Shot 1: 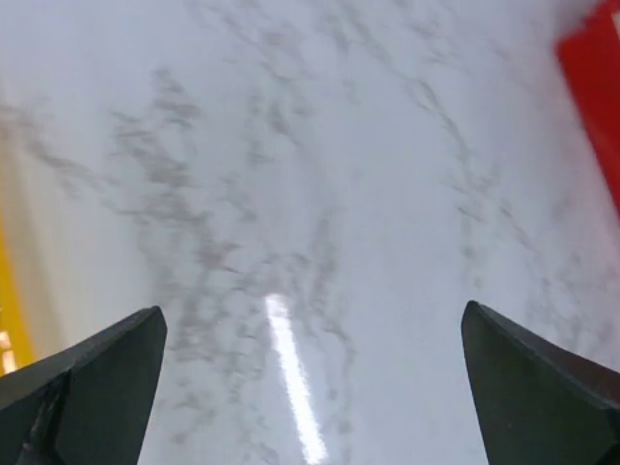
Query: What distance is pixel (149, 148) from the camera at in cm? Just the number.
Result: 39.2
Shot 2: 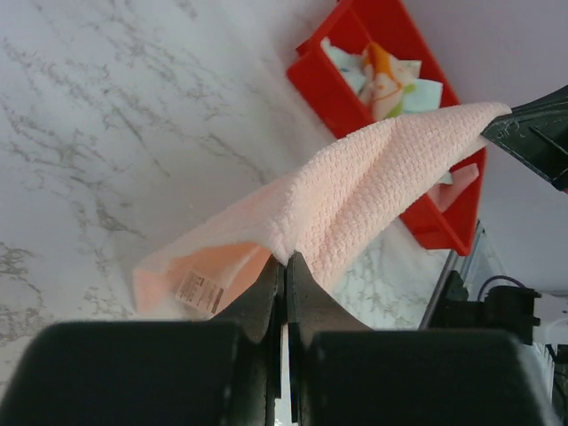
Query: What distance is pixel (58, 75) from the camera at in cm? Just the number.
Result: 29.8
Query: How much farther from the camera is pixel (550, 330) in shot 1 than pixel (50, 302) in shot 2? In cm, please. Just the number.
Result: 24.6
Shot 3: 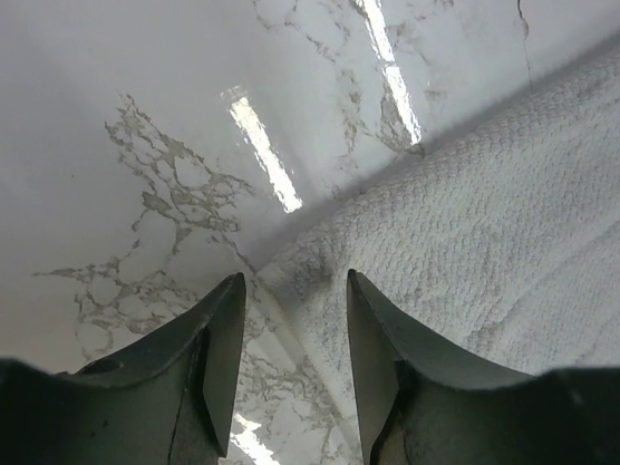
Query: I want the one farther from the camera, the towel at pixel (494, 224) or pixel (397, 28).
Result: towel at pixel (494, 224)
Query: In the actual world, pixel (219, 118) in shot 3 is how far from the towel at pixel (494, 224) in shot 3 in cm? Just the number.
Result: 12.8
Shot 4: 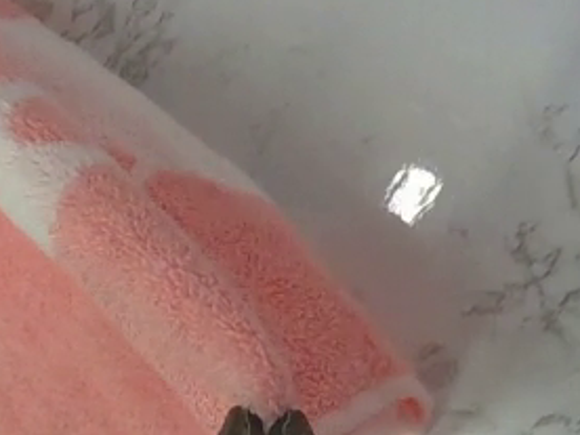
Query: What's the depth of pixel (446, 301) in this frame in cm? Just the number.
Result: 22.6
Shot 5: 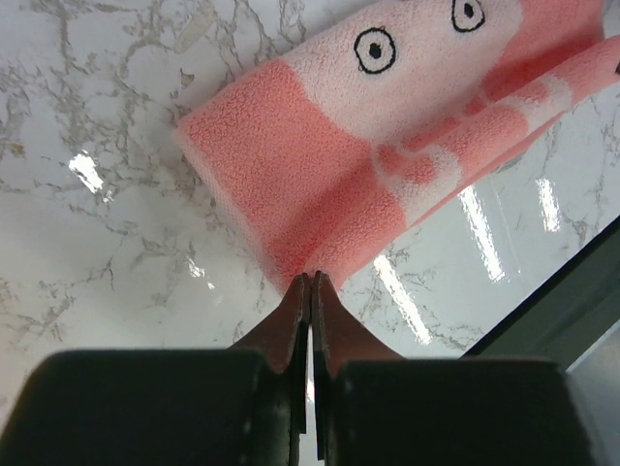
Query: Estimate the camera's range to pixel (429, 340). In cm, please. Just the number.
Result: 29.3
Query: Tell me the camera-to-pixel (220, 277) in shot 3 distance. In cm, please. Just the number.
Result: 14.9
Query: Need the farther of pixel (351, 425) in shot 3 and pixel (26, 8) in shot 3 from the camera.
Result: pixel (351, 425) in shot 3
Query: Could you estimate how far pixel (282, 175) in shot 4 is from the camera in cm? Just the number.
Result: 25.2
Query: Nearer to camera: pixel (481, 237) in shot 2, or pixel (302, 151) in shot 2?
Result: pixel (302, 151) in shot 2
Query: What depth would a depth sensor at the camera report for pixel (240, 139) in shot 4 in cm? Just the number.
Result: 25.9
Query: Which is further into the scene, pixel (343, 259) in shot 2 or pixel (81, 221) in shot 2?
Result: pixel (81, 221) in shot 2
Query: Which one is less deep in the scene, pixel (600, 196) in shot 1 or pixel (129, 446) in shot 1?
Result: pixel (129, 446) in shot 1
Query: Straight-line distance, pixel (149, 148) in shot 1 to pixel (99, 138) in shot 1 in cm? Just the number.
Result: 3.6
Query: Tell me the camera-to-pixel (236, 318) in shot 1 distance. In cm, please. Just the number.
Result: 40.6
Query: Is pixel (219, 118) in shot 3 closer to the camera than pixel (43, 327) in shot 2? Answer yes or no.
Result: Yes
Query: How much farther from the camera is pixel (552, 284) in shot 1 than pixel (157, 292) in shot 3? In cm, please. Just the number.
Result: 37.6
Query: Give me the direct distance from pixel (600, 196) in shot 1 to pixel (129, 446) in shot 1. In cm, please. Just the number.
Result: 55.9
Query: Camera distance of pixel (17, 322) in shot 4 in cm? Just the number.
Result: 29.0
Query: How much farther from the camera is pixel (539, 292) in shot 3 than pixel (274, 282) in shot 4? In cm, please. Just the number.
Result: 4.9
